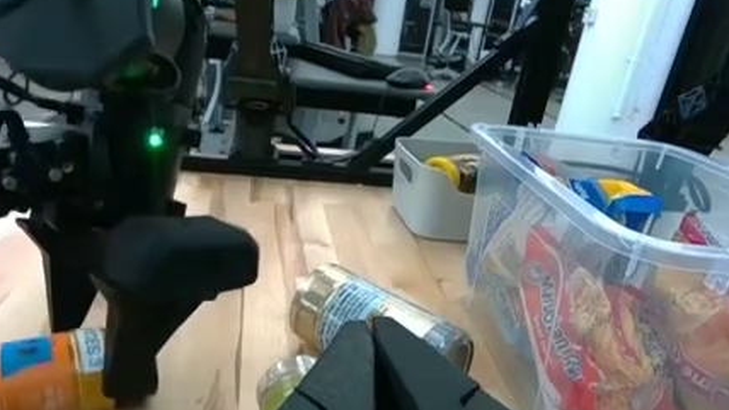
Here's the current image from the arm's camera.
Q: if the hand moves 8 cm straight ahead, does it still fall short of the bottle
Return a boolean.
A: true
Q: Test item: indicate whether the bottle is located left or right of the gripper. Tell me briefly.
A: For the bottle, it's left.
Q: In the gripper's frame, what's the up/down move from the current aim to the bottle? Tell me briefly.
A: A correction of 10.3 cm down.
